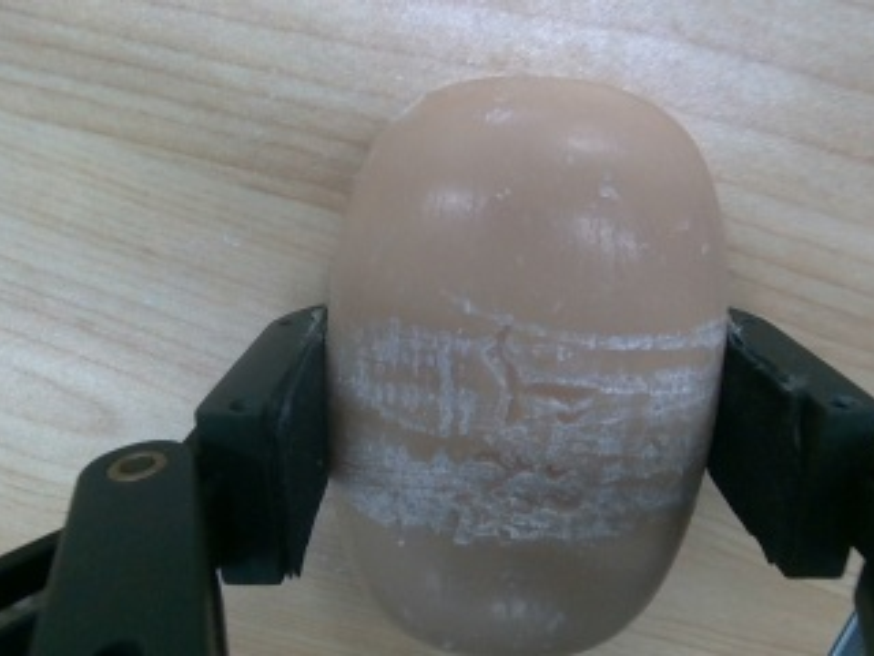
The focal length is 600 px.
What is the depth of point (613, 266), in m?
0.064
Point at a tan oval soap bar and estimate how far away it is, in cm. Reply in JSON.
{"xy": [525, 307], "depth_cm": 6.4}
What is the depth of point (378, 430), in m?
0.070
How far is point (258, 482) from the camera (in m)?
0.065
